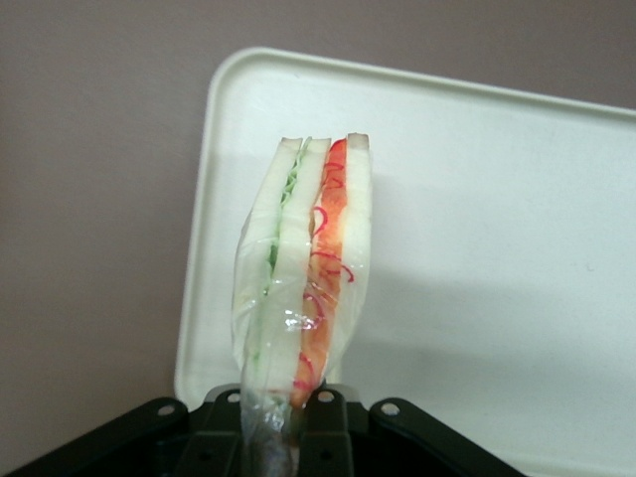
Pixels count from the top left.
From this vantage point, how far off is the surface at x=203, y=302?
27.5cm
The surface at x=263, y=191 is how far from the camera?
15.3cm
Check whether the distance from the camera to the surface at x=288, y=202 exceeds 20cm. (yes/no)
no
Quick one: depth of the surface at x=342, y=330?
12.7cm
